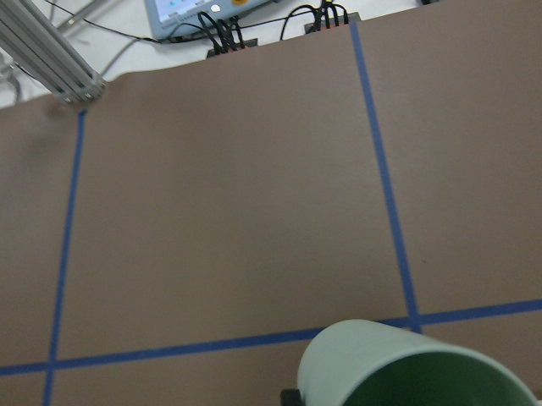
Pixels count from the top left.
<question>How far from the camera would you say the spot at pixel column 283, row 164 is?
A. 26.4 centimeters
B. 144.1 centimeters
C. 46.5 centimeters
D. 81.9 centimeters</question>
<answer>C</answer>
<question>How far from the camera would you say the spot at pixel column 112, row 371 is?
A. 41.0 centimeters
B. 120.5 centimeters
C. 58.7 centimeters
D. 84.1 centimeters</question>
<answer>A</answer>
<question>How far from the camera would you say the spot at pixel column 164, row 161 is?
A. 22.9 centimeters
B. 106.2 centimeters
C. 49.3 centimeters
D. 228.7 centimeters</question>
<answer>C</answer>
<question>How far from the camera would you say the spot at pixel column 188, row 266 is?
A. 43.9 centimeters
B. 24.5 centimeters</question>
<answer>A</answer>
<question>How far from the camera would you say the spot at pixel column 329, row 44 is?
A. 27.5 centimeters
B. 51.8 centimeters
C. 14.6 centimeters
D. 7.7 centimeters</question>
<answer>B</answer>
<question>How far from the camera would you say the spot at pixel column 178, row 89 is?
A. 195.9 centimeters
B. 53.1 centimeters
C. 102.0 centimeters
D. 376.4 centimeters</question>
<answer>B</answer>
